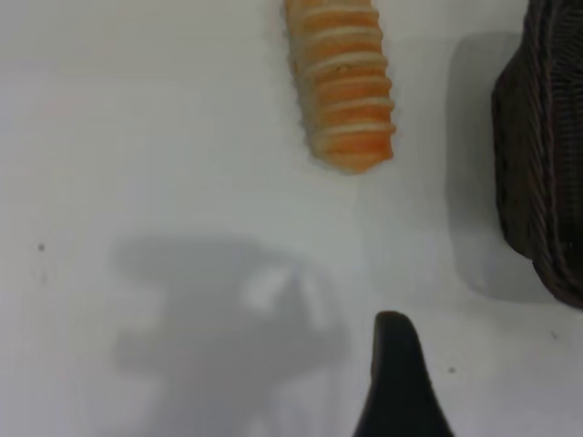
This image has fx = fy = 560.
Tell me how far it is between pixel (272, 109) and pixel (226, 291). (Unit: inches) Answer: 5.3 in
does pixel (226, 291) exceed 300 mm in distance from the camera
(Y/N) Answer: Y
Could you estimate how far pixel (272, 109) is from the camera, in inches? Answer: 15.9 in
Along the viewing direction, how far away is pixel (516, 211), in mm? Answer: 377 mm
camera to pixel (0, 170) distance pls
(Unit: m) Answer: 0.375 m
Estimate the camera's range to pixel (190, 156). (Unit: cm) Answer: 39.3 cm
